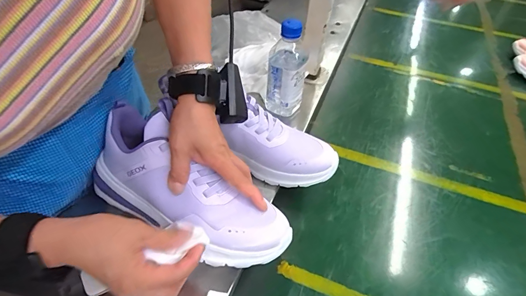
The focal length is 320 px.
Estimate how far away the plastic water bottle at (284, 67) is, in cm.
55.1
